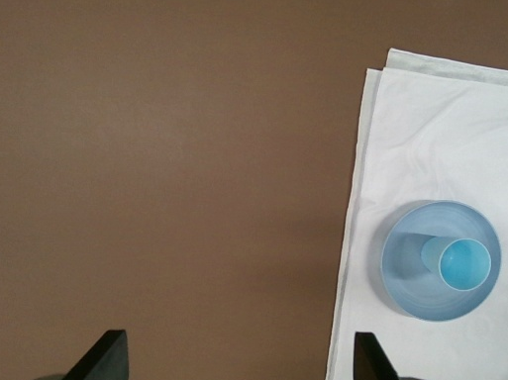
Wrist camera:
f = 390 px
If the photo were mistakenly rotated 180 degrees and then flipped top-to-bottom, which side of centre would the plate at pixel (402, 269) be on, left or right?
left
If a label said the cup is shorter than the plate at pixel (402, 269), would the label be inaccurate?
no
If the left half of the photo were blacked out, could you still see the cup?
yes
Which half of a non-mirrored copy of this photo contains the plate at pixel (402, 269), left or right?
right
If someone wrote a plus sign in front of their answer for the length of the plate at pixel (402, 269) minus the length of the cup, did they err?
no
